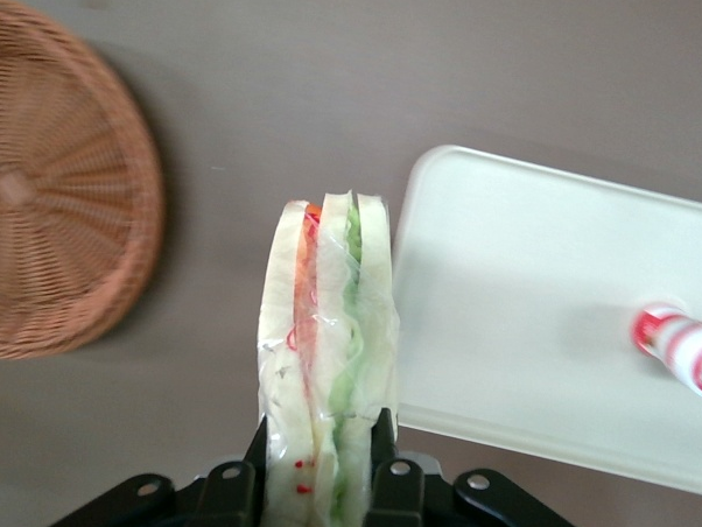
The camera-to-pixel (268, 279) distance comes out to 17.3 cm.
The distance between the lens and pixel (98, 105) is 38.8 cm.
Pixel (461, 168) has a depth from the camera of 39.0 cm.
